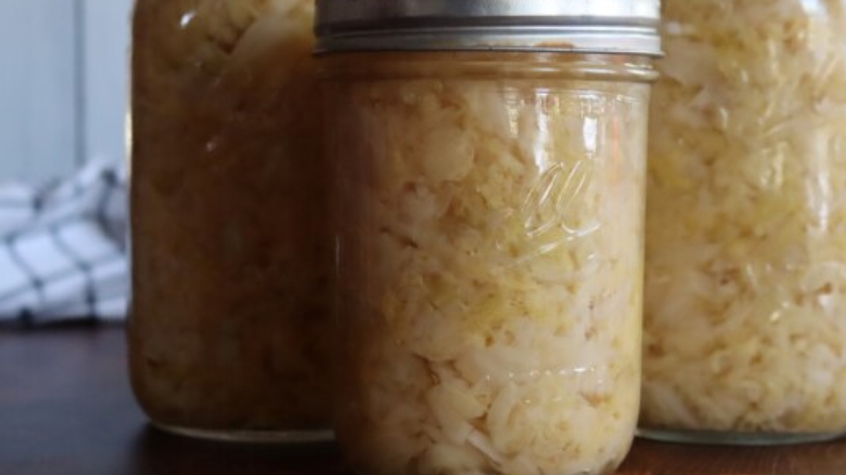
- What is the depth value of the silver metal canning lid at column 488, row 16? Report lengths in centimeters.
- 57.8cm
